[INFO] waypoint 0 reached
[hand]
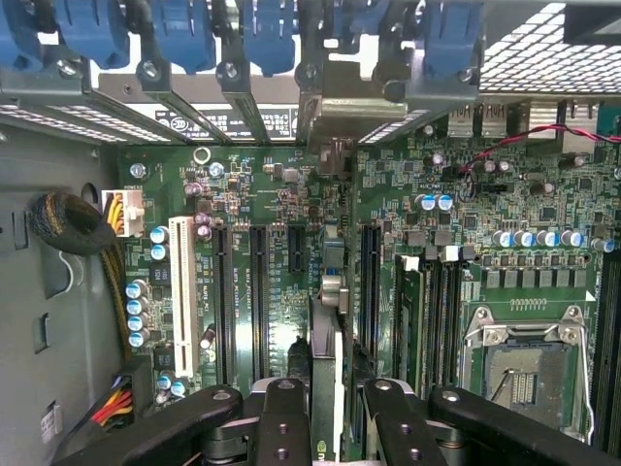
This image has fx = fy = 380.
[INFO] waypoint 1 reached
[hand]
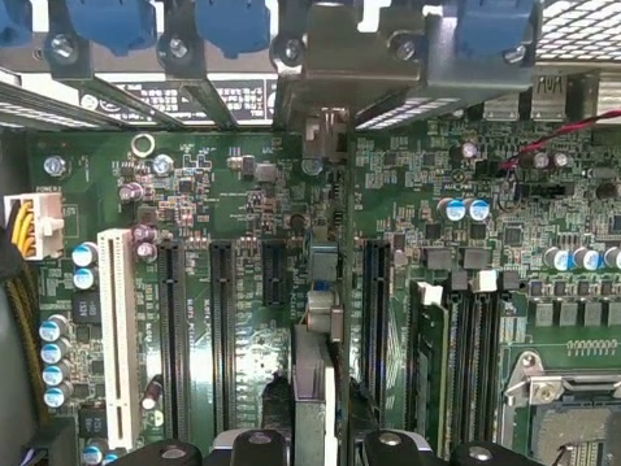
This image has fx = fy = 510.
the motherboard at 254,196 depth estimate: 20 cm
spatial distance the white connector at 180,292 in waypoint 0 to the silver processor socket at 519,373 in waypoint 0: 20 cm
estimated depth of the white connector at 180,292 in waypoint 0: 20 cm
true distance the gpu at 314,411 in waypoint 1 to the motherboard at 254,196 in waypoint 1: 10 cm
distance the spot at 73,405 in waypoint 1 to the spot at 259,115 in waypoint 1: 14 cm
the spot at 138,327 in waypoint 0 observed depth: 21 cm
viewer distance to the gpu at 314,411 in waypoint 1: 13 cm
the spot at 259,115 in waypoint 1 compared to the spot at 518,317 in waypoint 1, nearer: the spot at 259,115 in waypoint 1
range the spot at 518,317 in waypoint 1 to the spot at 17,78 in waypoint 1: 20 cm
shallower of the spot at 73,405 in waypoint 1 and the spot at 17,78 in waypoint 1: the spot at 17,78 in waypoint 1
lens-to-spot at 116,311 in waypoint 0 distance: 21 cm
